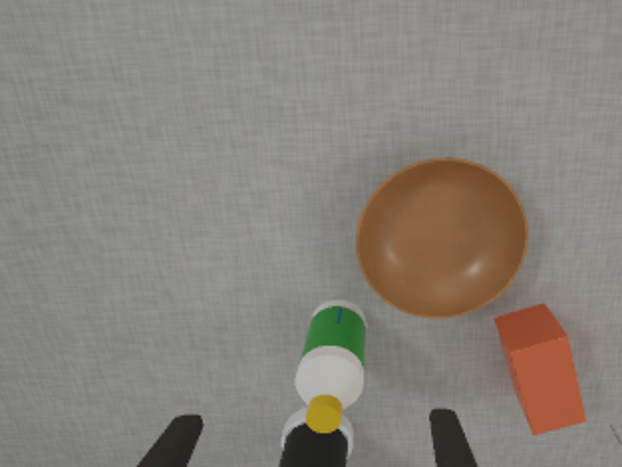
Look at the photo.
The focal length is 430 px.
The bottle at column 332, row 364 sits 38.8 cm from the camera.
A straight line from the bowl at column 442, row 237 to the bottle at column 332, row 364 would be 17.2 cm long.
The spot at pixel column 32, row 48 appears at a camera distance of 44.5 cm.
